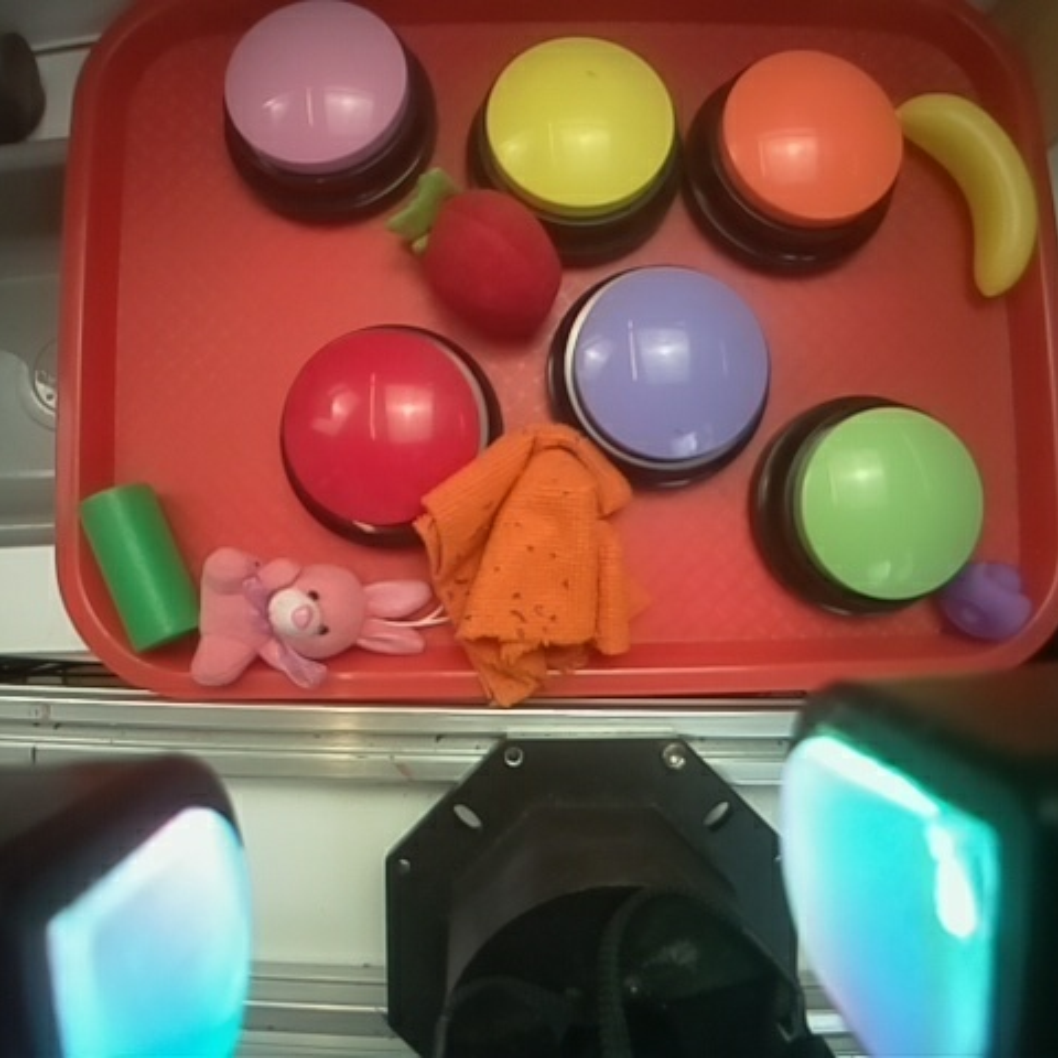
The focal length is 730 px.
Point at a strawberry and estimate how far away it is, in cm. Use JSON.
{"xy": [488, 254], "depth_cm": 25.4}
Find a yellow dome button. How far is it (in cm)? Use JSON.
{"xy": [583, 126], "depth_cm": 25.9}
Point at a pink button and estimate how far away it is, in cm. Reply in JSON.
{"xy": [318, 76], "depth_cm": 26.5}
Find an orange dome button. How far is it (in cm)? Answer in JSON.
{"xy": [812, 133], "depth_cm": 26.4}
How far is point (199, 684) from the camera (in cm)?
28.0
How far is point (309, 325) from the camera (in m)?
0.296
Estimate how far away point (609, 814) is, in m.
0.254
